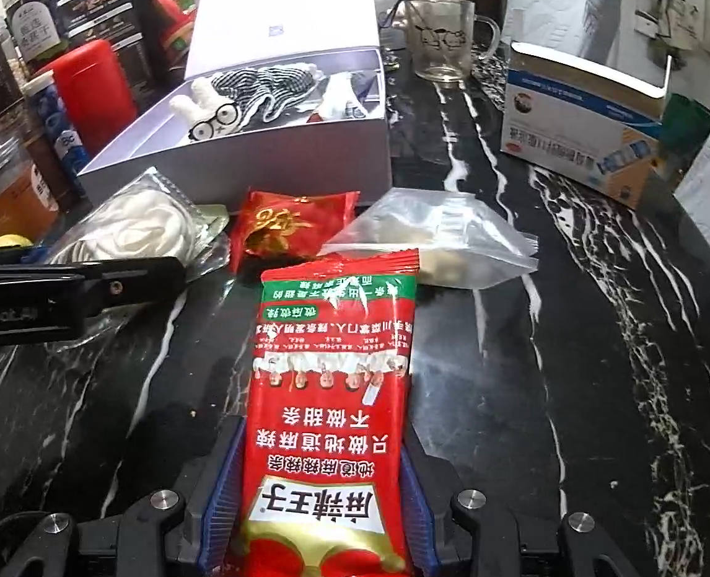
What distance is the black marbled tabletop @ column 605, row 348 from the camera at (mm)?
149 millimetres

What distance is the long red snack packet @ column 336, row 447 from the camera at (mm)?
101 millimetres

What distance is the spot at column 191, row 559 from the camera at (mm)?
57 millimetres

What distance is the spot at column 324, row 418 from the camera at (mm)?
106 millimetres

